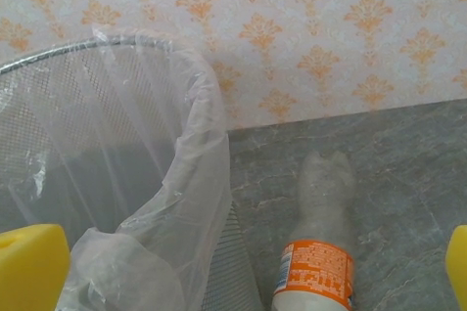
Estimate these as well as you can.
Prompt: what correction lines the end effector up with the bottle located at <312, 302>? horizontal and vertical
a: 47 millimeters right, 222 millimeters down
b: 47 millimeters left, 222 millimeters down
c: 47 millimeters right, 222 millimeters up
d: 47 millimeters left, 222 millimeters up
Response: a

Prompt: If we only count the gripper's forward direction, how far is the bottle located at <312, 302> from the fingertips?
a: 145 millimeters
b: 254 millimeters
Response: a

